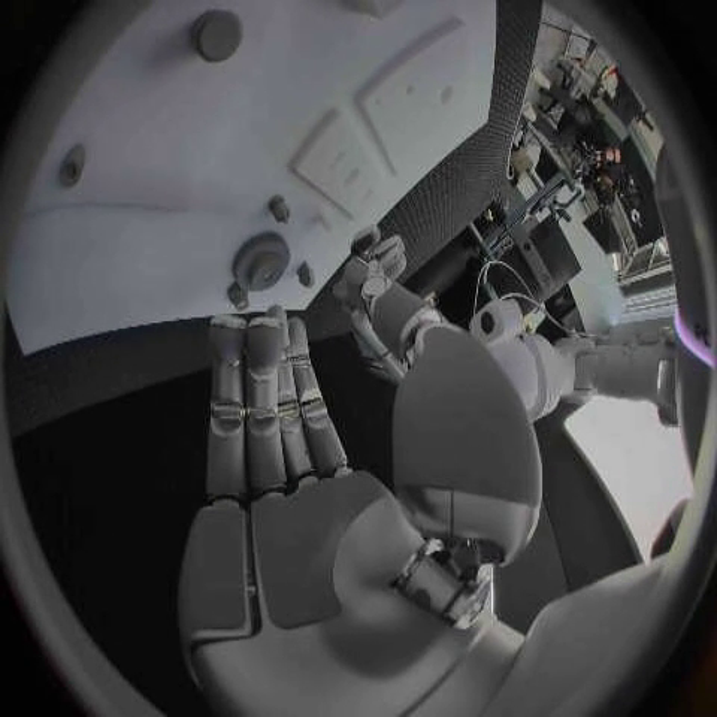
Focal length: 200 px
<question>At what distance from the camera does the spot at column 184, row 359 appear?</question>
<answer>227 mm</answer>
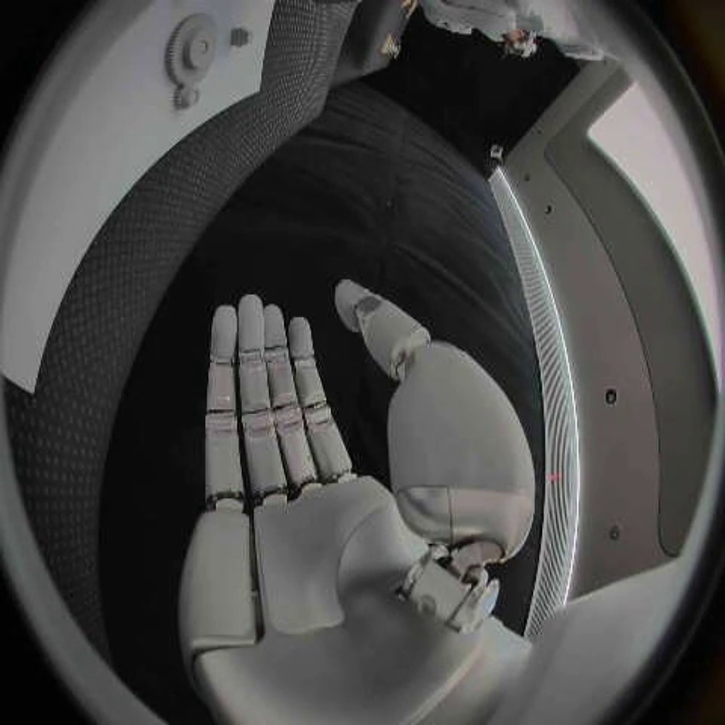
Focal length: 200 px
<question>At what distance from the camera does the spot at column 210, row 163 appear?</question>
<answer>181 mm</answer>
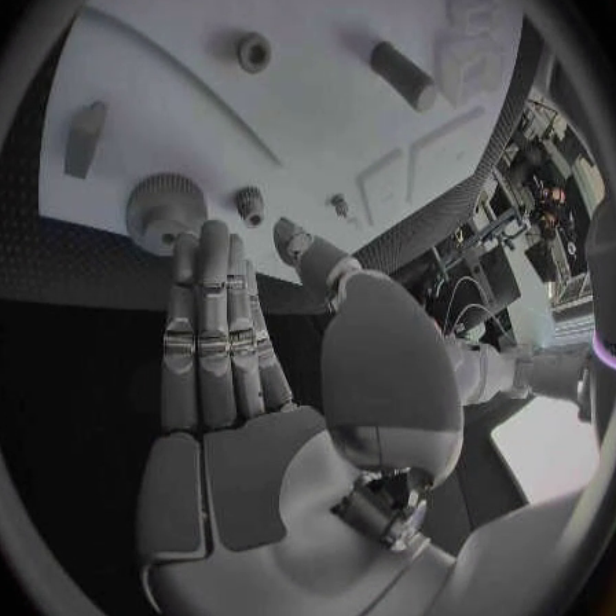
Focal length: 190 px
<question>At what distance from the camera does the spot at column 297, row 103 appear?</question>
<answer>84 mm</answer>
